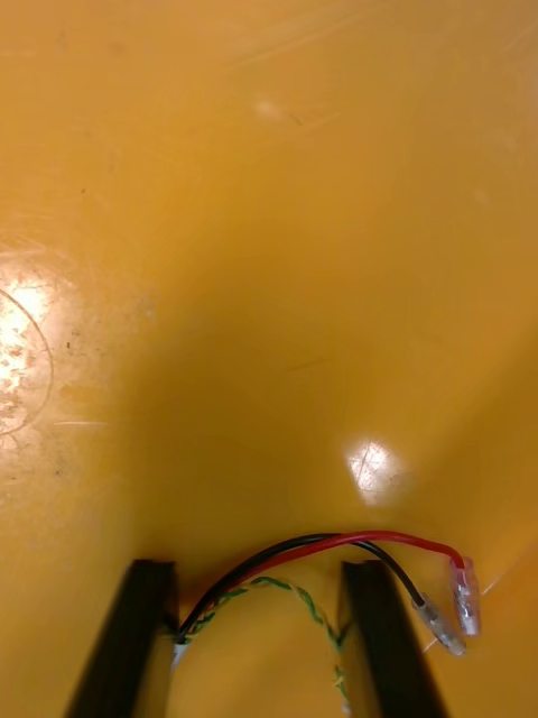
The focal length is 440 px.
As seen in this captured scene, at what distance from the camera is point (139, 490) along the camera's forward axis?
90mm

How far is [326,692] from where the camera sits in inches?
4.97

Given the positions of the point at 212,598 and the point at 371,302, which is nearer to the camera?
the point at 371,302

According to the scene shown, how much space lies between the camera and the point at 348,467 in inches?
3.64

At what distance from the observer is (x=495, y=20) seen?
2.45 inches

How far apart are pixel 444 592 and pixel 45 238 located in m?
0.121

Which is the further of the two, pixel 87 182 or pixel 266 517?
pixel 266 517

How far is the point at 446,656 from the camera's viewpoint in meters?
0.118

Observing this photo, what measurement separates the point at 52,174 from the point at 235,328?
37mm

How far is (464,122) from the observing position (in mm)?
67

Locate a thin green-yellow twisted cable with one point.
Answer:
(287, 588)

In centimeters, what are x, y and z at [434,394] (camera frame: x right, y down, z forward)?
(3.5, 0.7, 8.7)

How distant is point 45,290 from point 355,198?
0.172ft

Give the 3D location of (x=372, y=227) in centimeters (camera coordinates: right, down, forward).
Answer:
(1.9, -2.2, 7.3)

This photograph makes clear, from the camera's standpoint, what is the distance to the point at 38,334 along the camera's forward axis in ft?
0.246

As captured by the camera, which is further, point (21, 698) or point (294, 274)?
point (21, 698)

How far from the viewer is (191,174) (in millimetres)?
67

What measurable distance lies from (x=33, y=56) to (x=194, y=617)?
0.368 ft
